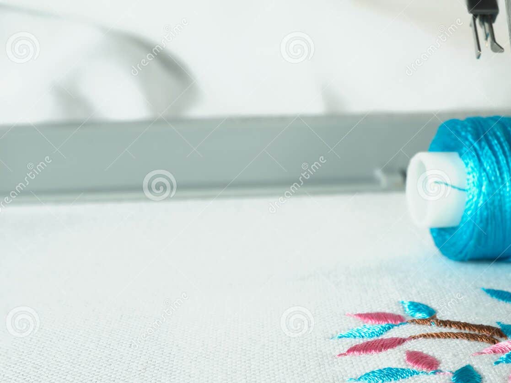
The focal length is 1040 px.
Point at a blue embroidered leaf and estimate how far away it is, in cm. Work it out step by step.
Position in the image: (387, 375)
Edge pixels: (348, 380), (429, 373)
Size in the image = √((429 − 348)² + (380 − 373)²) = 81 px
True size ≈ 1.3 cm
Depth = focal length × true size ÷ size in the image = 1040 × 1.3 ÷ 81 = 16.7 cm
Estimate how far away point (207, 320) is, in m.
0.197
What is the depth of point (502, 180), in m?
0.230
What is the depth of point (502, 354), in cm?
17.9
